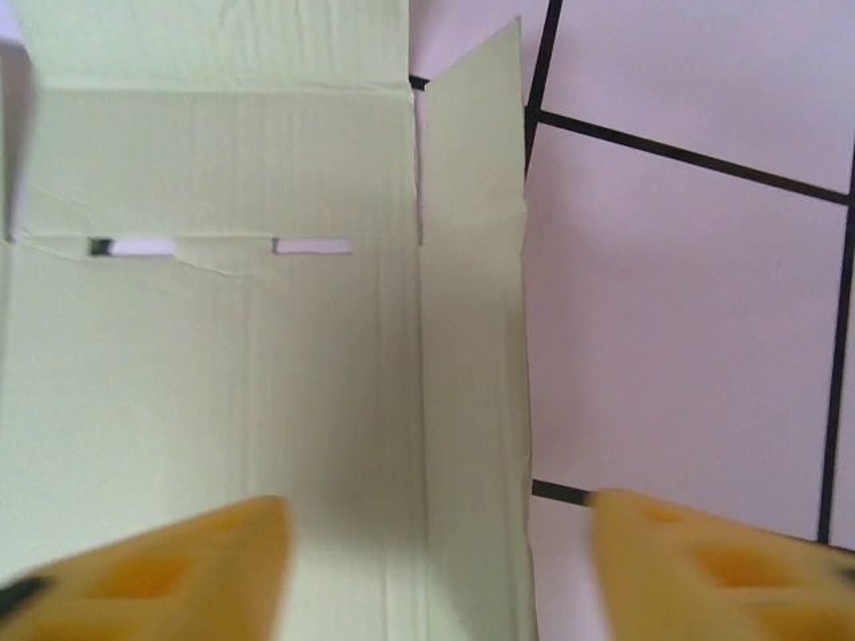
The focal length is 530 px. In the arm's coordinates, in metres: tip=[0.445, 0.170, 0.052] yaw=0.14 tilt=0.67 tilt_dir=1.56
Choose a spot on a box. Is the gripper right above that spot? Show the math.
Box: at (468, 375)
Spot straight below the gripper: (420, 496)
Offset right in the picture ≈ 0.013 m
Offset up in the picture ≈ 0.029 m
Picture right, in the arm's axes = (cos(yaw), sin(yaw)) = (cos(0.14), sin(0.14)) = (0.990, 0.140)
Picture up, in the arm's axes = (-sin(yaw), cos(yaw)) = (-0.140, 0.990)
Move = offset right · picture right + offset up · picture up = 0.013 · (0.990, 0.140) + 0.029 · (-0.140, 0.990) = (0.009, 0.031) m
Goal = tip + move = (0.445, 0.170) + (0.009, 0.031) = (0.454, 0.201) m
Length of the move = √(0.009² + 0.031²) = 0.032 m
Lined up (within 0.02 m)? 0.032 ≥ 0.02, so no
